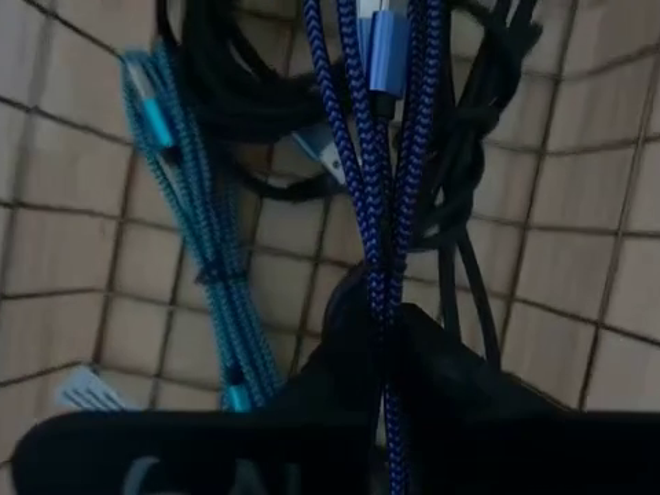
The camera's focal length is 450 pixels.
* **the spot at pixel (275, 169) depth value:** 16.7cm
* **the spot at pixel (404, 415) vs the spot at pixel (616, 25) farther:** the spot at pixel (616, 25)
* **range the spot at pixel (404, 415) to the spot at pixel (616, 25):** 16.7cm
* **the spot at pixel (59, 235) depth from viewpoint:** 17.1cm
